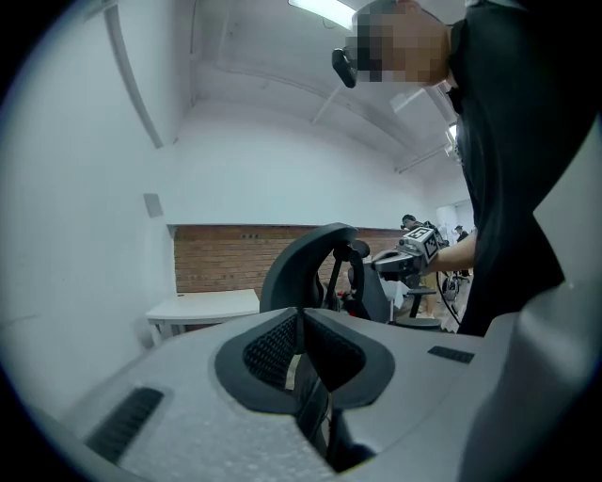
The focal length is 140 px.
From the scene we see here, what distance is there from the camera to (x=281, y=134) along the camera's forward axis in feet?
5.28

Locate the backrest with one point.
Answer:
(302, 267)

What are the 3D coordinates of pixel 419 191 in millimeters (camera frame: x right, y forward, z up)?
(3299, 3190, 1330)

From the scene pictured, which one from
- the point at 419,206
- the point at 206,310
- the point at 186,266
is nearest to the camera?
the point at 206,310

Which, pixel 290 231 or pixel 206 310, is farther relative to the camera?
pixel 290 231

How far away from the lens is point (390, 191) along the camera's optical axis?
2491 millimetres

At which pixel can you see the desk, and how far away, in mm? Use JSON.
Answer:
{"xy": [203, 306], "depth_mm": 870}

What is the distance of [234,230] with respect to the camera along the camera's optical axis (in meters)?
1.41

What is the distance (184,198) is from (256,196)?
0.72 m

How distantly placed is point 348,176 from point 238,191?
1.59 meters

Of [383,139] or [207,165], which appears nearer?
[207,165]

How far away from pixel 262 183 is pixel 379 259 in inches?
56.73

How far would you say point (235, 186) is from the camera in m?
1.34

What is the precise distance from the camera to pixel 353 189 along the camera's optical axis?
203.4 cm

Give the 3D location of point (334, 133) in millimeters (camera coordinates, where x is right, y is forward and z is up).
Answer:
(536, 2008, 1762)

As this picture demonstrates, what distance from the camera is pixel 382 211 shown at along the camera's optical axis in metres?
2.29

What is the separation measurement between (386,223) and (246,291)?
7.906ft

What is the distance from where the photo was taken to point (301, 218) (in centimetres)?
162.5

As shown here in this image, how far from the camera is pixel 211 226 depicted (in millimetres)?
1318
